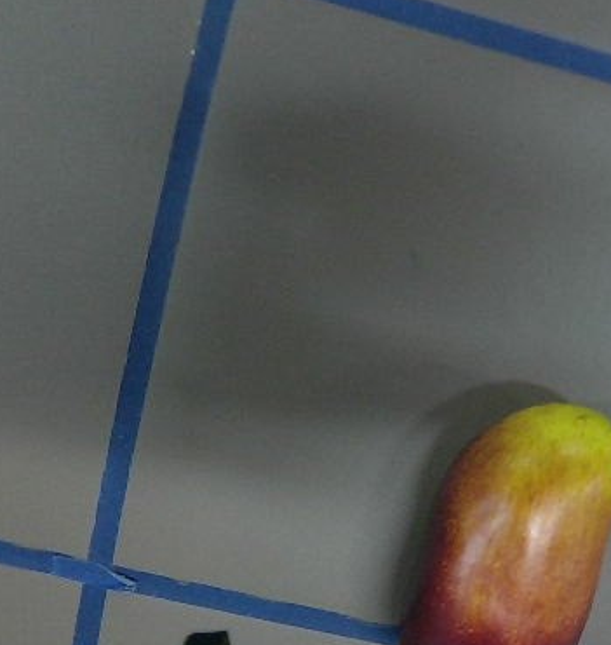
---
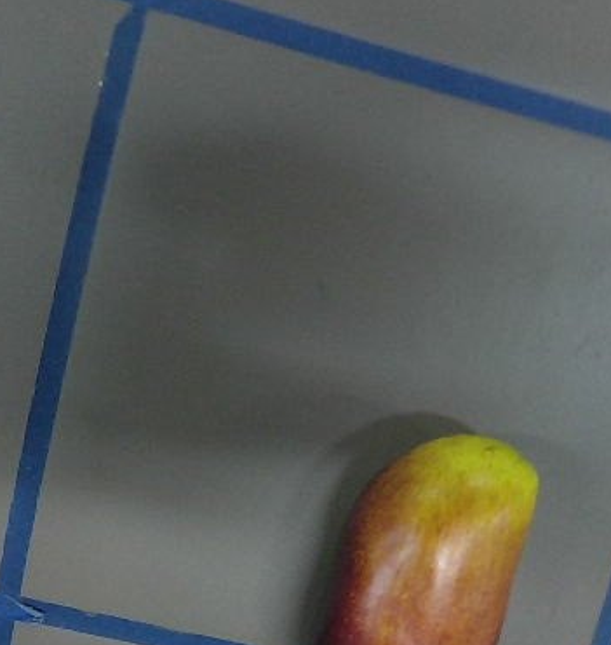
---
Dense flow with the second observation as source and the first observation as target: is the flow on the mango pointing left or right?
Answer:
right
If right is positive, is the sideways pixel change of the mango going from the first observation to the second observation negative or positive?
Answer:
negative
